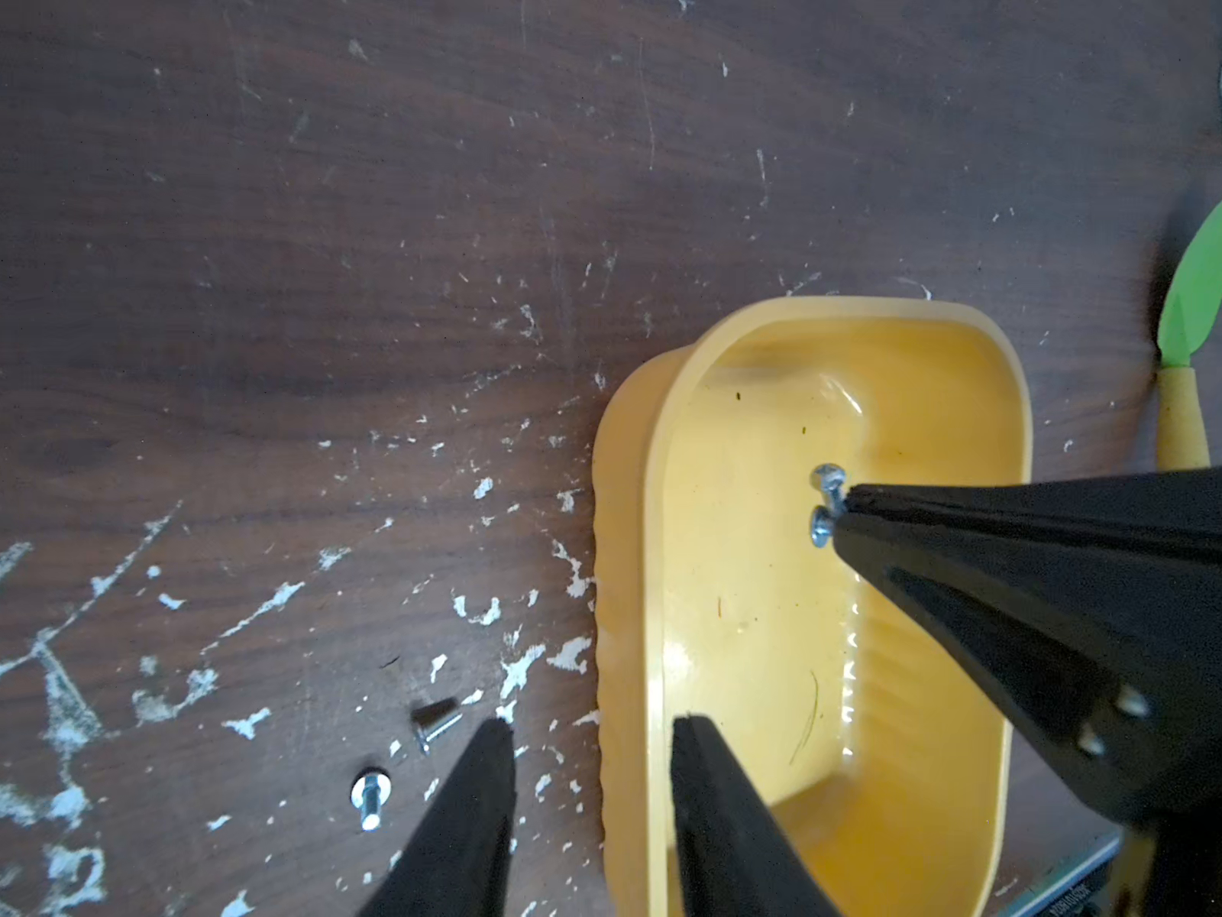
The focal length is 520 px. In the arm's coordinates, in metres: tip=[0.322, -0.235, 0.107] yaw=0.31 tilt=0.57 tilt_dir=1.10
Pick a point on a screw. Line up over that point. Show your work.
Screw: at (370, 791)
Spot straight below the gripper: (475, 587)
Gap right in the picture ≈ -0.036 m
Gap up in the picture ≈ -0.061 m
Picture right, in the arm's axes = (cos(yaw), sin(yaw)) = (cos(0.31), sin(0.31)) = (0.952, 0.305)
Picture up, in the arm's axes = (-sin(yaw), cos(yaw)) = (-0.305, 0.952)
Move = gap right × picture right + gap up × picture up = -0.036 × (0.952, 0.305) + (-0.061) × (-0.305, 0.952) = (-0.016, -0.069) m
New position = tip + move = (0.322, -0.235) + (-0.016, -0.069) = (0.306, -0.304) m
Length of the move = √((-0.016)² + (-0.069)²) = 0.071 m
Lined up to begin with (within 0.02 m)? 0.071 ≥ 0.02, so no
